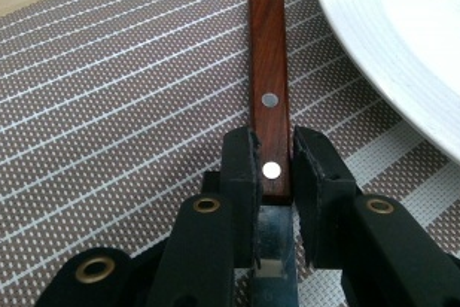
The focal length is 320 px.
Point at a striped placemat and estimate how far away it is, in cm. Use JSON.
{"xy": [90, 93], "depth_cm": 12.5}
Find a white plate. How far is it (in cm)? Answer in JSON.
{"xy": [444, 20], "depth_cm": 15.1}
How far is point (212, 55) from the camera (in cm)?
13.7
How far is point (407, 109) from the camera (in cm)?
8.7
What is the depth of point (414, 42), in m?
0.141
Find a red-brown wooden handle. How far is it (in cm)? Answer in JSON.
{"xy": [267, 23], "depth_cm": 12.8}
